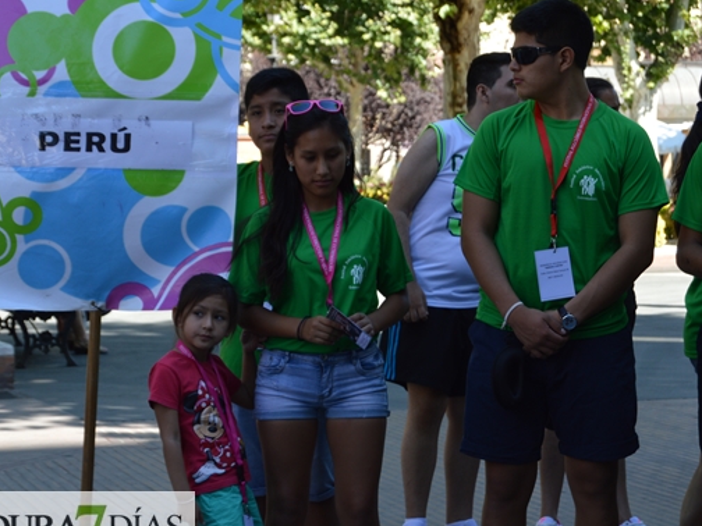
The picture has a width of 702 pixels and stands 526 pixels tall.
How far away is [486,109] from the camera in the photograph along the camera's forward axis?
5.40 m

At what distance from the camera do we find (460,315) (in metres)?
5.37

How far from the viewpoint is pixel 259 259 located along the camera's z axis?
14.2 feet

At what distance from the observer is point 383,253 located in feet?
14.4

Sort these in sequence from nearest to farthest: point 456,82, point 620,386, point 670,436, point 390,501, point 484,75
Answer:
point 620,386
point 484,75
point 390,501
point 670,436
point 456,82

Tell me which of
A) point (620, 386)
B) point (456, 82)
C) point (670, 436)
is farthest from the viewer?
point (456, 82)

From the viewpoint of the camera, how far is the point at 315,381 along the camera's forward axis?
4.28 m

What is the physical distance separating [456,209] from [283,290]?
1291 millimetres

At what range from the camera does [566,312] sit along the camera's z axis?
4.01 meters

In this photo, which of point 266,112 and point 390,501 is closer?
point 266,112

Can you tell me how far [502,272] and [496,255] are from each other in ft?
0.22

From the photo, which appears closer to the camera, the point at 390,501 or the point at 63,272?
the point at 63,272

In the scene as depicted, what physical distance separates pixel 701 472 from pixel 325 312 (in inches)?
59.8

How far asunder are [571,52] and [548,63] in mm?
107

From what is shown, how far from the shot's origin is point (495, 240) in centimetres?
424

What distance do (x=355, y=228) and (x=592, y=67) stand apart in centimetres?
4073

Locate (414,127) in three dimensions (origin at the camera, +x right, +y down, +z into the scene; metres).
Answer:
(2.64, -5.66, 54.83)

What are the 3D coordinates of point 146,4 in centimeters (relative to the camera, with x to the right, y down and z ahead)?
(-67, -85, 430)

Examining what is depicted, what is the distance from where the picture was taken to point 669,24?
27609mm

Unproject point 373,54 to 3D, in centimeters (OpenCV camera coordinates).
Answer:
(63, -573, 3618)

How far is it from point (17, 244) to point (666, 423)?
18.3 ft

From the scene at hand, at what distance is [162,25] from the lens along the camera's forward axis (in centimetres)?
432

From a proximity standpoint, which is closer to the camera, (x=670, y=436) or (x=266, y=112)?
(x=266, y=112)
